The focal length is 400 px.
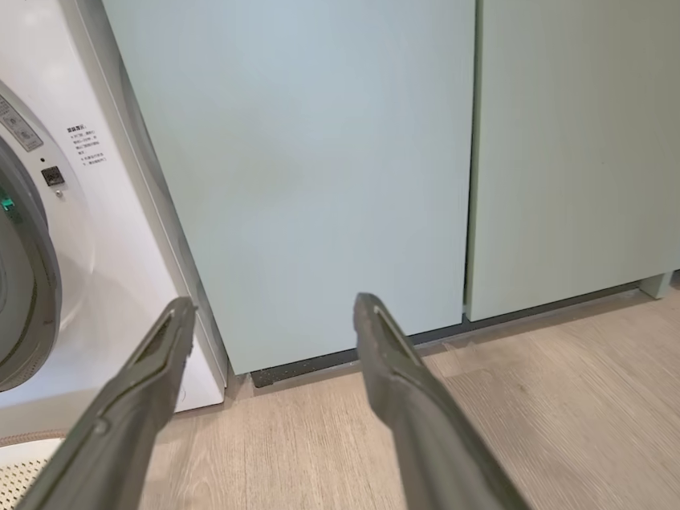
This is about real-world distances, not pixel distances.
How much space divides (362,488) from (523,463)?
8.99 inches

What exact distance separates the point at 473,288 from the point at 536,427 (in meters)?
0.224

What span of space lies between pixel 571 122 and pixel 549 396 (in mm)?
425

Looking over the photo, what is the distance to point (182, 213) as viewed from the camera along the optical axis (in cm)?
49.8

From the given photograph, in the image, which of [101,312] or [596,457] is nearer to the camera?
[101,312]

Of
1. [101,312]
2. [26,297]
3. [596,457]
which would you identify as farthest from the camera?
[596,457]

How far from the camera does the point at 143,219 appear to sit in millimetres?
482

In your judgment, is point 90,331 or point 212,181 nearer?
point 212,181

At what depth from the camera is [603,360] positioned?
2.449 ft

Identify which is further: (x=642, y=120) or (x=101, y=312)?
(x=642, y=120)

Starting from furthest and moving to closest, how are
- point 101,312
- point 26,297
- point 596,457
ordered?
point 596,457 > point 101,312 > point 26,297

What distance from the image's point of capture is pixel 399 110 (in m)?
0.518

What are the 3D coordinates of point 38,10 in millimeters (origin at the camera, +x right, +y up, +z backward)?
(-309, 255, -343)

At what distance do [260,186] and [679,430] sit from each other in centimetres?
68.4

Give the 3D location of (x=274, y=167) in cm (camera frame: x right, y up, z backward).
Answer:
(-8.4, 11.5, -50.5)

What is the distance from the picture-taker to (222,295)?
581 millimetres

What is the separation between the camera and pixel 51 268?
444mm

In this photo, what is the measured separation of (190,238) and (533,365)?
2.053ft

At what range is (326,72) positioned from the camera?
1.537ft

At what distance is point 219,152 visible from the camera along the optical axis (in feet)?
1.556

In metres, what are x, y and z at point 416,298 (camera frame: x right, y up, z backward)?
(0.124, -0.072, -0.685)

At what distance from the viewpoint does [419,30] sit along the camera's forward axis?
1.568ft

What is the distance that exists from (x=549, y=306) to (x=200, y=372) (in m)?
0.655
